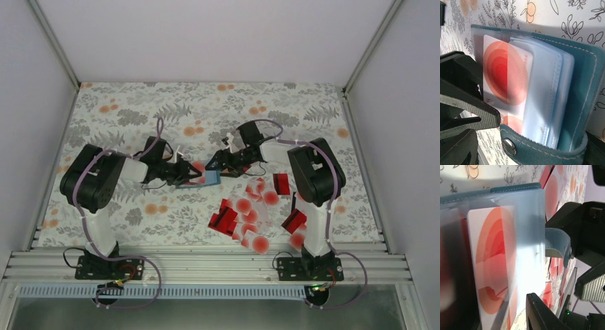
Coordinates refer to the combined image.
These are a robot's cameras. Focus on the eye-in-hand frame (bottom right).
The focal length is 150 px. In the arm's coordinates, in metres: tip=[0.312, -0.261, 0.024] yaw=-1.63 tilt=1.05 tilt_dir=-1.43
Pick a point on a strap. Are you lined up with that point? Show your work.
Strap: pixel (555, 246)
Where the gripper would land if lowered vertically: (503, 298)
Error right in the picture ≈ 0.065 m
Error up in the picture ≈ 0.022 m
Picture right, in the arm's axes = (cos(yaw), sin(yaw)) = (cos(-1.63), sin(-1.63)) = (-0.059, -0.998)
Picture up, in the arm's axes = (-sin(yaw), cos(yaw)) = (0.998, -0.059)
Move = error right × picture right + error up × picture up = 0.065 × (-0.059, -0.998) + 0.022 × (0.998, -0.059) = (0.018, -0.066) m
Goal = tip + move = (0.312, -0.261) + (0.018, -0.066) = (0.330, -0.327) m
Length of the move = √(0.018² + (-0.066)²) = 0.068 m
Lined up (within 0.02 m)? 0.068 ≥ 0.02, so no
